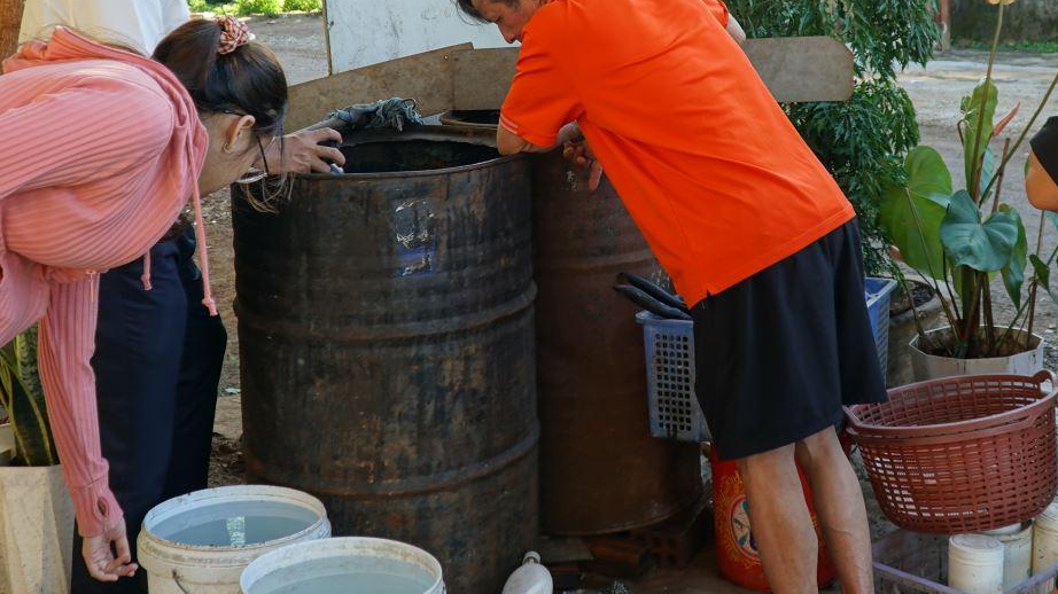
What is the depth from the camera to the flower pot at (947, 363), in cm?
397.3
